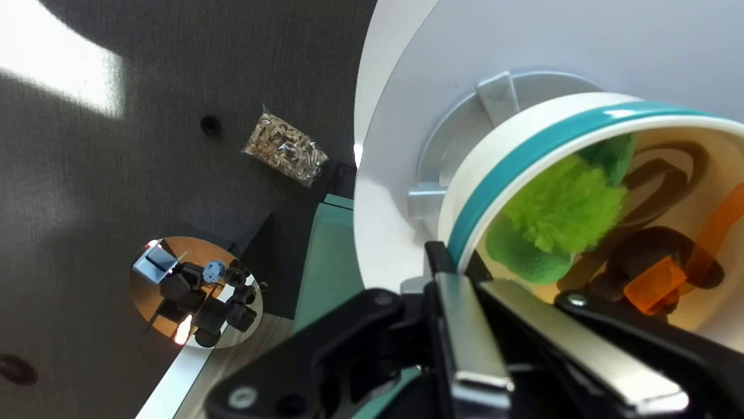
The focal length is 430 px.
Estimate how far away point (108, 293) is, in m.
1.991
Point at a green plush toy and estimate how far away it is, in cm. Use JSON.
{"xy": [554, 222], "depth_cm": 17.8}
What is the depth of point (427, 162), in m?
0.258
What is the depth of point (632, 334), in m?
0.108
